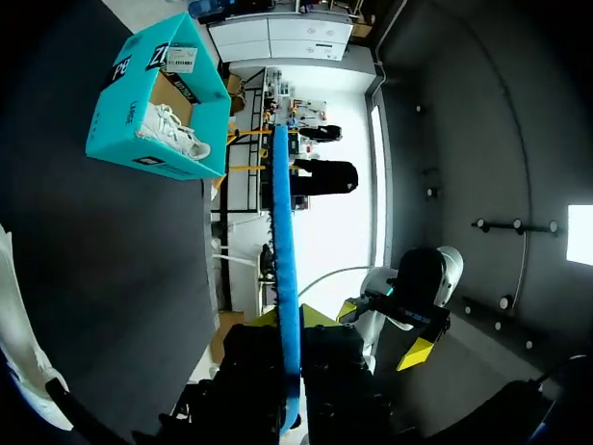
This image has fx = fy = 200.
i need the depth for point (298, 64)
approximately 247.7 cm
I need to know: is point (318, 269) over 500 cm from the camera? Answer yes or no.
no
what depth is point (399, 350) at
approximately 287.5 cm
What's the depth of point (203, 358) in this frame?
approximately 206.8 cm
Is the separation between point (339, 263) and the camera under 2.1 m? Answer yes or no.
no
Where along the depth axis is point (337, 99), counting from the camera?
approximately 320.4 cm
